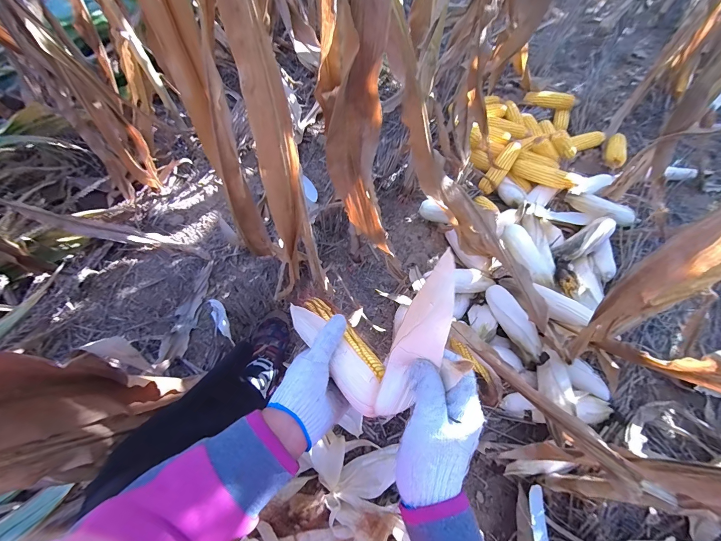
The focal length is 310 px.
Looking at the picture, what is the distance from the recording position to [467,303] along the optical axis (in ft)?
2.732

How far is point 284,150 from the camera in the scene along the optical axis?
345 millimetres

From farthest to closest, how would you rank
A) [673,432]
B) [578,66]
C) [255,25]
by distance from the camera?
[578,66]
[673,432]
[255,25]

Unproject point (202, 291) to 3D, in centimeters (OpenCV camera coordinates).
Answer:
(-42.0, 5.6, 83.1)

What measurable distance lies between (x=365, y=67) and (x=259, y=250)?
1.228ft

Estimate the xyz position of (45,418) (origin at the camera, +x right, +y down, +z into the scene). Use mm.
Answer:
(-294, 138, 291)

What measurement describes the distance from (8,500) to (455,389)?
87.7cm

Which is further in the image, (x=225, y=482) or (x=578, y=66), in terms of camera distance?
(x=578, y=66)

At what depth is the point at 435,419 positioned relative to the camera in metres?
0.270

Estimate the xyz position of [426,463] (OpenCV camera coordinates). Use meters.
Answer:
(0.055, 0.161, 0.260)

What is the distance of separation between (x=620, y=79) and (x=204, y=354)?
1.943m

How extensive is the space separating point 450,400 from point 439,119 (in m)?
0.744

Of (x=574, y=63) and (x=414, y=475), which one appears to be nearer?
(x=414, y=475)

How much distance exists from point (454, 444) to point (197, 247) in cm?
83.2

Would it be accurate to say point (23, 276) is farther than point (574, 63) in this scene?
No

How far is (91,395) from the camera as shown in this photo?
352 mm

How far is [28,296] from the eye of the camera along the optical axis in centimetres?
67.5

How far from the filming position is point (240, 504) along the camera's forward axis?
0.889ft

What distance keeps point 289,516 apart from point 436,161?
2.337 ft

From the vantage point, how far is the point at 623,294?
0.456 m

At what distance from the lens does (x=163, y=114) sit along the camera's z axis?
3.377 ft

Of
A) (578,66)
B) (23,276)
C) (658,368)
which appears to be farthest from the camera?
(578,66)

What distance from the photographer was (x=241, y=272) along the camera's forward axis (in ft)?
2.804
